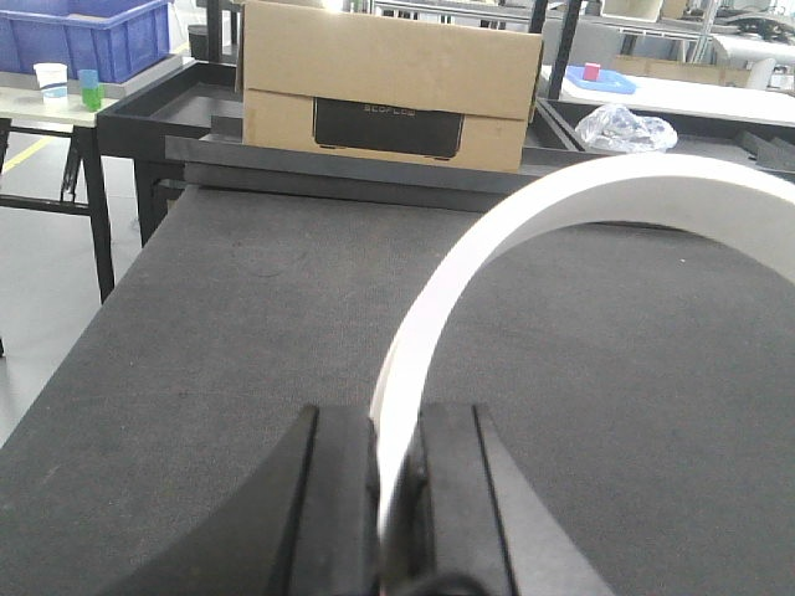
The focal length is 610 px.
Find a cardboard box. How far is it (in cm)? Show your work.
Position in the image: (340, 83)
Edge pixels: (244, 72), (531, 105)
Span in the image = √((531 - 244)² + (105 - 72)²) = 289 px
True span ≈ 46.1 cm
Distance from the camera = focal length · true span / span in the image = 610 · 46.1 / 289 = 97.3 cm
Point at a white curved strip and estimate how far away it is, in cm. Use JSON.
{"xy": [729, 204], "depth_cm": 14.2}
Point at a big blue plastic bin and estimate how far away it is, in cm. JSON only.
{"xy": [117, 37], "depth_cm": 153.9}
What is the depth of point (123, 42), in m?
1.579
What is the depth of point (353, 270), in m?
0.849
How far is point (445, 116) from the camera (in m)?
1.007
